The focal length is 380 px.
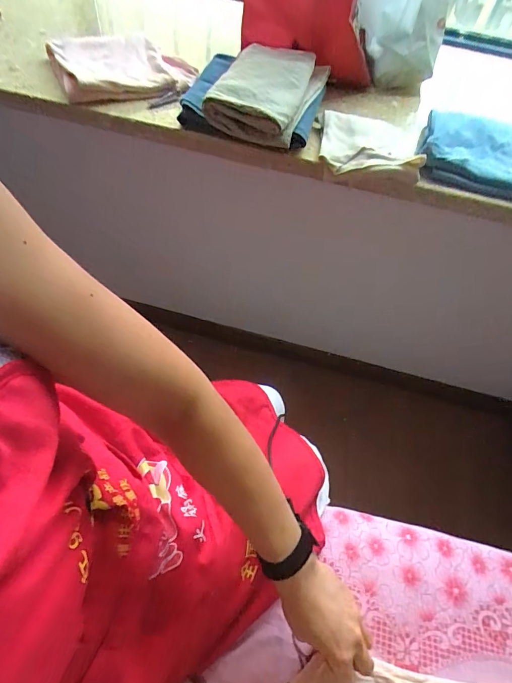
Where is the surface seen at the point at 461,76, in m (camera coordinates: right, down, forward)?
(0.425, -0.548, 0.792)

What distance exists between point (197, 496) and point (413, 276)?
0.730 m

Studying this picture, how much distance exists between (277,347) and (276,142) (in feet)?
2.361

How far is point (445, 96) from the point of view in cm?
84.0

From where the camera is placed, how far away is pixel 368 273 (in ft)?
3.221

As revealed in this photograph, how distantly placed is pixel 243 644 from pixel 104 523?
25.5 cm

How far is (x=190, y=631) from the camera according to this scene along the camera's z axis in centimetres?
42.0

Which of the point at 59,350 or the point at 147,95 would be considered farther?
the point at 147,95

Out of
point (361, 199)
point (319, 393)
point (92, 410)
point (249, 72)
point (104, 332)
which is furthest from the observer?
point (319, 393)

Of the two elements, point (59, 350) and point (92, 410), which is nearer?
point (59, 350)

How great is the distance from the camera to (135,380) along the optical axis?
0.332 m

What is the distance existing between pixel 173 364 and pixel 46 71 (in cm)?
76.5

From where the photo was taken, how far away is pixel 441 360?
1.137m

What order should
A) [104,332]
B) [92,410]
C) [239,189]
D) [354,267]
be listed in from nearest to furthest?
[104,332]
[92,410]
[239,189]
[354,267]

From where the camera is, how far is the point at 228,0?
2.634 feet

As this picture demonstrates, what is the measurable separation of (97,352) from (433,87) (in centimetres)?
88.6

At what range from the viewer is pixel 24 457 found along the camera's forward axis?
22.1 cm

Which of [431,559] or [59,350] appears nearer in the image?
[59,350]

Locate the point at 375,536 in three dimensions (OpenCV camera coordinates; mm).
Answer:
(172, 281, 553)

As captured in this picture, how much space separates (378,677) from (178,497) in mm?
316

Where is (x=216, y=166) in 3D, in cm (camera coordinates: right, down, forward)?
(-8.1, -35.6, 78.0)

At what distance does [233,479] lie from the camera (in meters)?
0.376

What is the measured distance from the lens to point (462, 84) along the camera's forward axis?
0.816m
